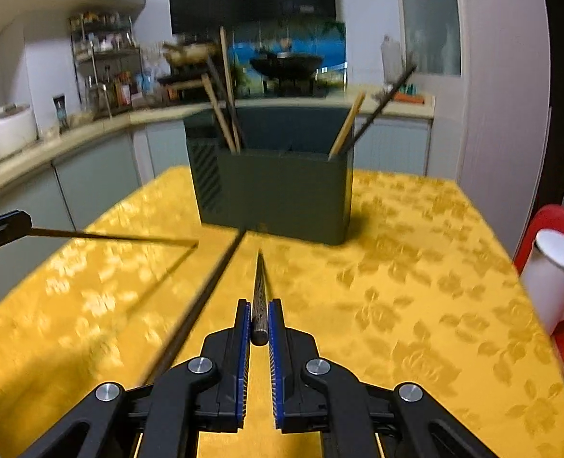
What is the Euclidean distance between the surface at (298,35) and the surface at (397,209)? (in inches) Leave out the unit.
50.6

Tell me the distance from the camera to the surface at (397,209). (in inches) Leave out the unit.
17.8

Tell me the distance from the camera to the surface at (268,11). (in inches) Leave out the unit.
45.2

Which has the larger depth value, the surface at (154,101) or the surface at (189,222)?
surface at (154,101)

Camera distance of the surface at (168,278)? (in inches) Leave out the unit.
12.6

